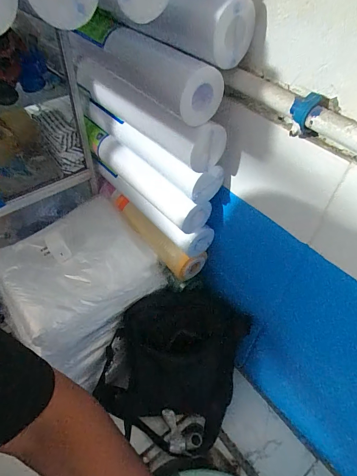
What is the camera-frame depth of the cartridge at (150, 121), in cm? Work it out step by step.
Edge pixels: (76, 76), (223, 153)
Physical size across the view ≈ 23.0 cm
Size in the image = √((223 − 76)² + (153 − 76)²) = 166 px
Focal length ≈ 310 px
Depth = focal length × physical size ÷ size in the image = 310 × 23.0 ÷ 166 = 43.0 cm
